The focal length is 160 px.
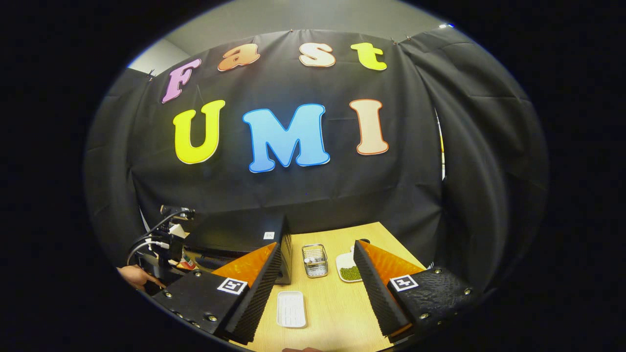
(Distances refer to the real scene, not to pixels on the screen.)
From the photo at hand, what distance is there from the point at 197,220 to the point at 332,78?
1.027 metres

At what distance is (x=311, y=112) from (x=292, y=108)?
0.274 feet

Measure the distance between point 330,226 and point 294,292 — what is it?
41.8 cm

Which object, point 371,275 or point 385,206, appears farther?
point 385,206

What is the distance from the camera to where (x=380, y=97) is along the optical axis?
24.24 inches

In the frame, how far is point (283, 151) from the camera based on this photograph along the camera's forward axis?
624 millimetres

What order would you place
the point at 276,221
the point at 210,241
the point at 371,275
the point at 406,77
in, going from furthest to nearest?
the point at 406,77 > the point at 276,221 > the point at 210,241 > the point at 371,275

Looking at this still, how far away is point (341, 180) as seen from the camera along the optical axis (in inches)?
26.42

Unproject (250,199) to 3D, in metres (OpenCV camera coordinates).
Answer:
(-0.278, 0.102, 0.646)

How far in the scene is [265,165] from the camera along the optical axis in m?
0.628

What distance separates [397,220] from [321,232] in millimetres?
396

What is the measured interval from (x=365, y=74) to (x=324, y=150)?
1.703ft

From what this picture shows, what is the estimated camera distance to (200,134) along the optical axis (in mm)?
547

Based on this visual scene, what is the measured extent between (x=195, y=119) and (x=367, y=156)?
0.833 meters

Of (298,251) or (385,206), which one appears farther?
(385,206)

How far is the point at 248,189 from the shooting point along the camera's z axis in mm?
638

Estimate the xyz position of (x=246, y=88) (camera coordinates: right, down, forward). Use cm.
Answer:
(-30.4, -46.9, 54.8)

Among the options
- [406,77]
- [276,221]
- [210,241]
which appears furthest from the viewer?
[406,77]

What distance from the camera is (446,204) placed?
589 millimetres

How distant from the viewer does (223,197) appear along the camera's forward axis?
625 millimetres

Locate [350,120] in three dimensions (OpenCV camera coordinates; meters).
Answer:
(0.160, -0.295, 0.628)

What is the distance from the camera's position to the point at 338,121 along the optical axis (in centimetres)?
62.6
